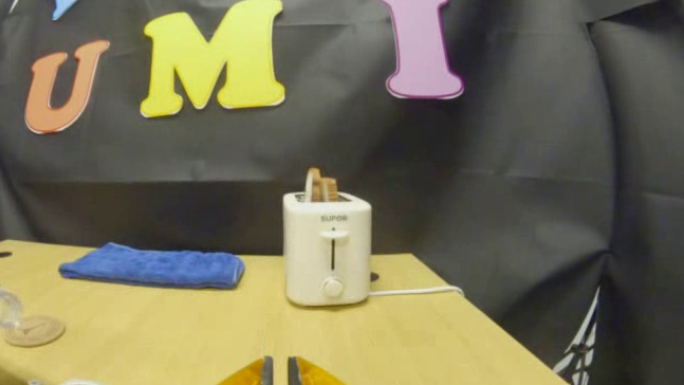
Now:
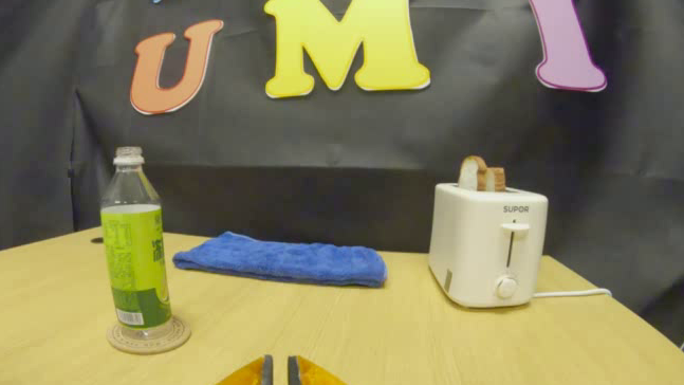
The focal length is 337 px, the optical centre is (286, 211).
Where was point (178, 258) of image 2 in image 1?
[62, 268]
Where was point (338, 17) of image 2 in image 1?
[208, 38]
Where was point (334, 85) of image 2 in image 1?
[199, 104]
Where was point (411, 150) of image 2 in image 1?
[264, 163]
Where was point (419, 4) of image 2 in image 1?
[283, 22]
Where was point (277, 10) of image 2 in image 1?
[154, 31]
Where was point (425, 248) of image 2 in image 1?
[280, 251]
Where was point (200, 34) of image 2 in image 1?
[88, 54]
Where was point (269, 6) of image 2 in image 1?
[148, 28]
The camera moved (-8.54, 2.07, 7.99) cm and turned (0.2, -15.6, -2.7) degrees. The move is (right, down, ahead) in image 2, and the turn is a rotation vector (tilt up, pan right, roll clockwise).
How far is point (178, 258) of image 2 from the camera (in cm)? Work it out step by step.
Same point in image 1: (62, 268)
Lens distortion: too large to triangulate
Estimated depth: about 53.8 cm
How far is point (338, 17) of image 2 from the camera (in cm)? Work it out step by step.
Same point in image 1: (208, 38)
Lens distortion: too large to triangulate
Estimated depth: about 60.7 cm
